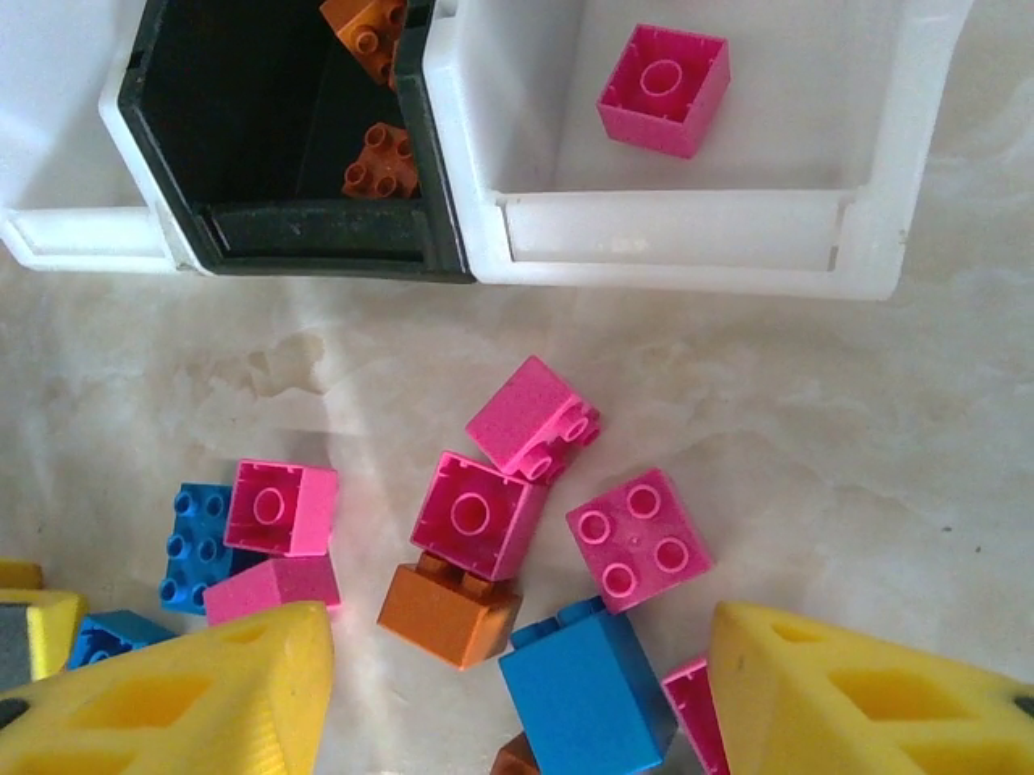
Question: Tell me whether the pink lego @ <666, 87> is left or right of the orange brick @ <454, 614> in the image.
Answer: right

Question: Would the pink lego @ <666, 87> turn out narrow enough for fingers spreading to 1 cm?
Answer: No.

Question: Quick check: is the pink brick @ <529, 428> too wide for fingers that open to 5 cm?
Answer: No.

